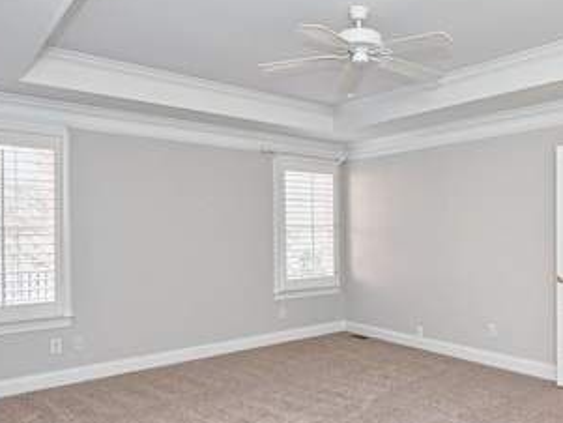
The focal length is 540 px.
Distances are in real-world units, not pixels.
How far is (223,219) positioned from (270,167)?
34.2 inches

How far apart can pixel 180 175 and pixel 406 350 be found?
10.2 feet

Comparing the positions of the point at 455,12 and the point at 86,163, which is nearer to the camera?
the point at 455,12

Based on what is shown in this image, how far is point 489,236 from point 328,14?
2945mm

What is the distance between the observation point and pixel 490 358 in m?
5.20

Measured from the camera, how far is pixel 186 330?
19.6ft

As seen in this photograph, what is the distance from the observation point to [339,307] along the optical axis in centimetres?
714

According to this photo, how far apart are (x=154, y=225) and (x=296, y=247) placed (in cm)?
176

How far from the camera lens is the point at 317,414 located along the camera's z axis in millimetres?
4134

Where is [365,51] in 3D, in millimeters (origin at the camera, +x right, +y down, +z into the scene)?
(516, -951, 3210)

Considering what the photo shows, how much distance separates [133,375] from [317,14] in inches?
150

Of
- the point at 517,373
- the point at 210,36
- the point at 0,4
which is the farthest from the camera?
the point at 517,373

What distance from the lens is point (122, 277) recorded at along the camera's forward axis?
18.6 feet

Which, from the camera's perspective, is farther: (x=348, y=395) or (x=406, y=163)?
(x=406, y=163)

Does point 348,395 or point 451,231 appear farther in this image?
point 451,231

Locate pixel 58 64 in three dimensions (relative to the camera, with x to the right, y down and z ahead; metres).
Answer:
(-1.66, -1.13, 4.68)

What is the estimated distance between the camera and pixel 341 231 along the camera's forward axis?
7200mm

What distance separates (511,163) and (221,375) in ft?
11.4

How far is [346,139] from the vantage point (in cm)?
666

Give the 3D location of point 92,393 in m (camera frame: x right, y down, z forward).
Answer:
(-1.54, 1.56, 5.03)

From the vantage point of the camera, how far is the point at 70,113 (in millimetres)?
5389

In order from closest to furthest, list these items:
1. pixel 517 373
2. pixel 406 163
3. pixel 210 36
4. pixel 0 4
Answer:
pixel 0 4 → pixel 210 36 → pixel 517 373 → pixel 406 163

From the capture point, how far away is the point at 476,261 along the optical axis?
213 inches
